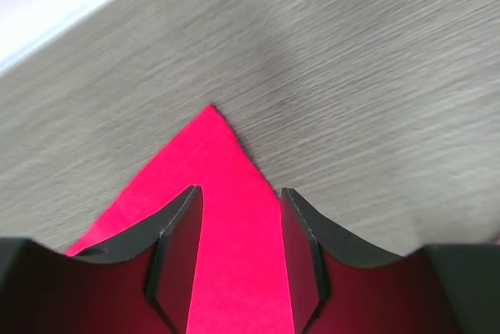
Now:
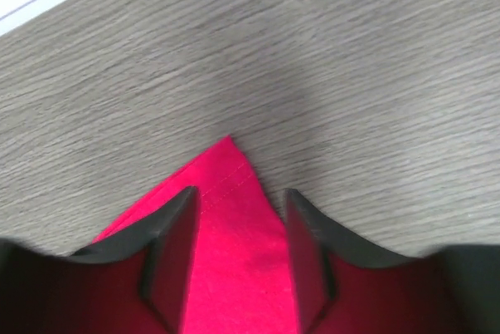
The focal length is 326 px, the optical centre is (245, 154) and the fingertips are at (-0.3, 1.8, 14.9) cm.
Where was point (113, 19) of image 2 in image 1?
[121, 26]
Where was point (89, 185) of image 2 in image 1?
[108, 156]
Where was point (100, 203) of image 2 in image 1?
[118, 170]
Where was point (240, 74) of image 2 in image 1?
[216, 57]
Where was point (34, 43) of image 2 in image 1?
[64, 50]
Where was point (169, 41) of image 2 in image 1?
[163, 38]
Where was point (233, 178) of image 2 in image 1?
[216, 136]
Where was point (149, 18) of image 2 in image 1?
[148, 23]
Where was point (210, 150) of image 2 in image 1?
[198, 118]
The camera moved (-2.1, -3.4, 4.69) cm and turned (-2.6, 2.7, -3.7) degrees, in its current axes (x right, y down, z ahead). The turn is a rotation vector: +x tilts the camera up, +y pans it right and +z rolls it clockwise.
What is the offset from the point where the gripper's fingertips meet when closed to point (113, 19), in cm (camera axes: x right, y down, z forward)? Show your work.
Same point in image 1: (121, 26)
Lens distortion: small
Without the rotation = (121, 26) rotated by (2.6, -2.7, 3.7) degrees = (110, -3)
Shift in y = -3 − 19 = -22 px
Pixels from centre = -3 − 154 = -157 px
Depth = (focal length × move down − pixels from centre × move ahead) / shift = (326 × (-3.4) − (-157) × 4.69) / (-22) = (-1108.4 − (-736.33)) / (-22) = -372.07 / (-22) = 16.9 cm
Right of the camera = (x − centre x) × depth / focal length = (113 − 245) × 16.9 / 326 = -6.8 cm
Down from the camera = (y − centre y) × depth / focal length = (19 − 154) × 16.9 / 326 = -7.0 cm
Offset = (right, down, depth) − fingertips = (-6.8, -7.0, 16.9) − (-0.3, 1.8, 14.9) = (-6.5, -8.8, 2.0) cm
Would closing now pinch that exact spot? no
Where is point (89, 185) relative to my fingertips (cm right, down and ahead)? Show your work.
Same point in image 1: (108, 156)
Lens distortion: small
Without the rotation = (108, 156) rotated by (2.6, -2.7, 3.7) degrees = (90, 132)
Shift in y = 132 − 185 = -53 px
Pixels from centre = 132 − 154 = -22 px
Depth = (focal length × move down − pixels from centre × move ahead) / shift = (326 × (-3.4) − (-22) × 4.69) / (-53) = (-1108.4 − (-103.18)) / (-53) = -1005.22 / (-53) = 19.0 cm
Right of the camera ≈ -9.3 cm
Down from the camera ≈ 1.9 cm
Offset = (right, down, depth) − fingertips = (-9.3, 1.9, 19.0) − (-0.3, 1.8, 14.9) = (-9.0, 0.1, 4.1) cm
Would closing now pinch that exact spot? no
